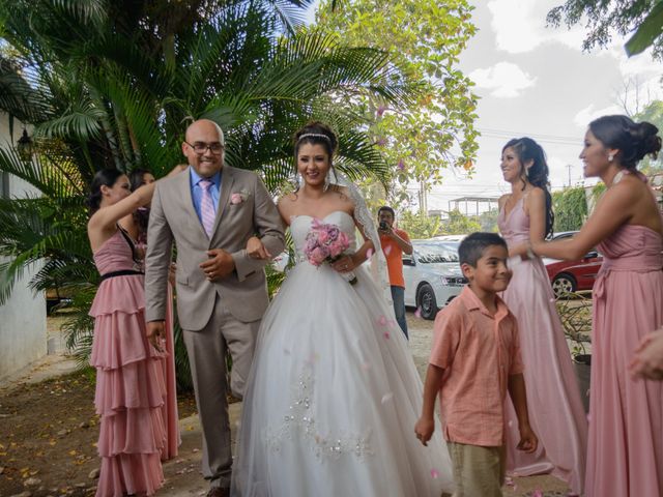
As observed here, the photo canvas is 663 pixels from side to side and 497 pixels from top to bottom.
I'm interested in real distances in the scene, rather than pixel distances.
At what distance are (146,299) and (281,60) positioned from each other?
150 inches

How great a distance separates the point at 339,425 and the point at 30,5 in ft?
19.5

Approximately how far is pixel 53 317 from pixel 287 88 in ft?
43.6

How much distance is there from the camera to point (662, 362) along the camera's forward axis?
1.58m

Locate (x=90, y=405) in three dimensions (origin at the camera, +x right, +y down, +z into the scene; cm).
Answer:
(-302, 196, 734)

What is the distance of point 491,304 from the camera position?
257 cm

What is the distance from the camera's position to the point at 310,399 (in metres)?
3.09

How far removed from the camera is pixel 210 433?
3543 millimetres

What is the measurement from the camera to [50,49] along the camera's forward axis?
668 cm

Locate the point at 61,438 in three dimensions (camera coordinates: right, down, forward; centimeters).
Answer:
(-268, 189, 584)

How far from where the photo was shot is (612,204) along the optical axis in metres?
2.79

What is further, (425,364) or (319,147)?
(425,364)

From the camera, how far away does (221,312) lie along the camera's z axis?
345 cm

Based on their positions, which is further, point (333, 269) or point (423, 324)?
point (423, 324)

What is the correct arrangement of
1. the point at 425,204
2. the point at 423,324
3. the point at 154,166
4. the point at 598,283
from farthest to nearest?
the point at 425,204 → the point at 423,324 → the point at 154,166 → the point at 598,283

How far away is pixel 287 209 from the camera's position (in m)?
3.82

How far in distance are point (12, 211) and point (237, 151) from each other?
259 cm

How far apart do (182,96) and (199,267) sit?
3707mm

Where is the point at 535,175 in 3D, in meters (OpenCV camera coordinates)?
(1.38, -0.49, 3.97)

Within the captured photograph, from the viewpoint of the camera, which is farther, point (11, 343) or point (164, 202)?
point (11, 343)

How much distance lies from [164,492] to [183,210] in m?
1.97

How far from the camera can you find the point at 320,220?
12.0 feet

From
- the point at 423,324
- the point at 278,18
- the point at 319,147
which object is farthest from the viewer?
the point at 423,324
